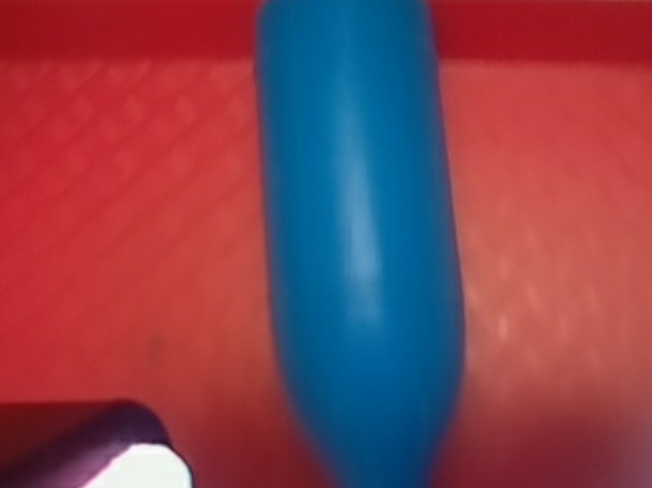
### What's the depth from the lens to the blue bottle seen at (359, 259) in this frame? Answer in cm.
10.9 cm

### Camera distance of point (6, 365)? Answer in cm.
13.9 cm

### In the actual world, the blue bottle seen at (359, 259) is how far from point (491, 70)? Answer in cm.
5.7 cm

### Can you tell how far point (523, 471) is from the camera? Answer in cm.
12.5 cm

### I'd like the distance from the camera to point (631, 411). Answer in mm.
124 mm

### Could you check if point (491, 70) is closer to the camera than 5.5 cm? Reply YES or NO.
NO

